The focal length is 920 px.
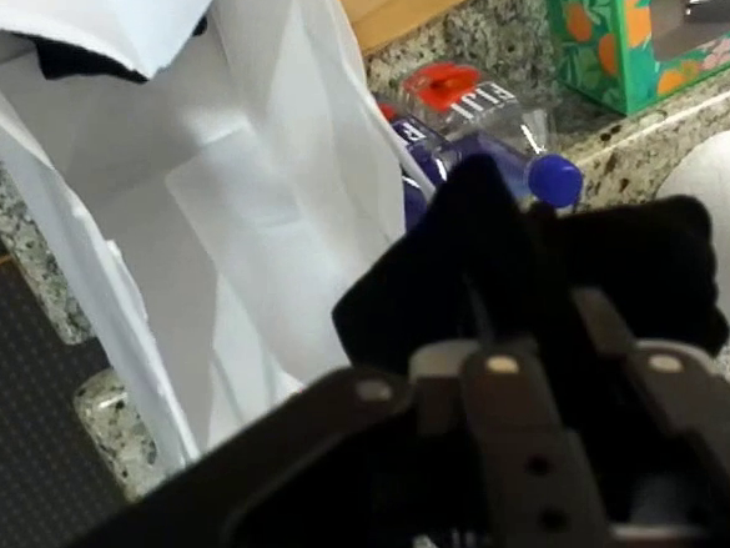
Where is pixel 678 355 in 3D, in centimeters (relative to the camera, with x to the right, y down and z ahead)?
(4.5, 1.2, 13.2)

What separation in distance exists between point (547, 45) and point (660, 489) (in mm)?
644

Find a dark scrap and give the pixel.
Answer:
(81, 59)

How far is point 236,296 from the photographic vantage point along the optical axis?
42.7 cm

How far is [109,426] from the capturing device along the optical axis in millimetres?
583

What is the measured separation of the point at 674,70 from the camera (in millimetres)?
666

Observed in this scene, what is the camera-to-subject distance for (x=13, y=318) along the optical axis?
4.965ft

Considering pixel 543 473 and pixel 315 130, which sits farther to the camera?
pixel 315 130

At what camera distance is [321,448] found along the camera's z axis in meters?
0.109

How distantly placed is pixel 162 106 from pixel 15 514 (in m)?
1.317

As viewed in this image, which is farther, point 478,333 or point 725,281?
point 725,281

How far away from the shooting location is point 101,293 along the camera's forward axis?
33.6 centimetres

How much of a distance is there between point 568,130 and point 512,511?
632 mm

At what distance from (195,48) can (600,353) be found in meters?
0.499

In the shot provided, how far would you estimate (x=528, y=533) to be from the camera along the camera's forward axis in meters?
0.089

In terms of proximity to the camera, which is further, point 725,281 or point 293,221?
point 725,281

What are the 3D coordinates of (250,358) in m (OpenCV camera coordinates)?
(-0.048, 0.036, 0.387)

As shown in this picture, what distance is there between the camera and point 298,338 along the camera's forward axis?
0.381 m
